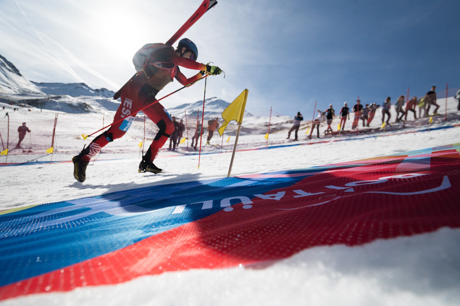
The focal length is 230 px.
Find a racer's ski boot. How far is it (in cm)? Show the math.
Position in the image: (80, 165)
Endpoints: (78, 181), (83, 147)
Span in the image = √((83 − 78)² + (181 − 147)²) = 34 px
Physical span ≈ 28.5 cm
Distance from the camera = focal length × physical span / span in the image = 230 × 28.5 / 34 = 192.8 cm
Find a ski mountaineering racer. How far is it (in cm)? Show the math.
Position in the image: (145, 96)
Endpoints: (82, 181), (191, 42)
Span in the image = √((191 − 82)² + (181 − 42)²) = 177 px
Physical span ≈ 151.7 cm
Distance from the camera = focal length × physical span / span in the image = 230 × 151.7 / 177 = 197.1 cm
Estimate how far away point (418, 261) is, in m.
0.609
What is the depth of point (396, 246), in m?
0.633
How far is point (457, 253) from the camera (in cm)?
61.0
